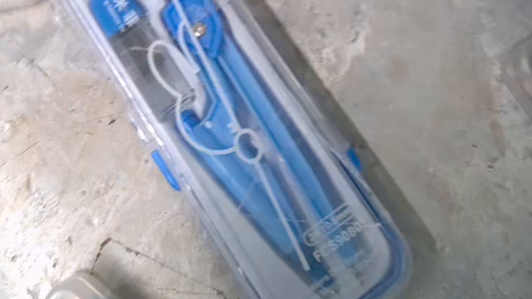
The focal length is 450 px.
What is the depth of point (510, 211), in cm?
15.7
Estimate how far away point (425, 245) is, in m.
0.159
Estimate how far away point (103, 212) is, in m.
0.170
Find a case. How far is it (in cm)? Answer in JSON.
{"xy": [246, 147], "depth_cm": 15.5}
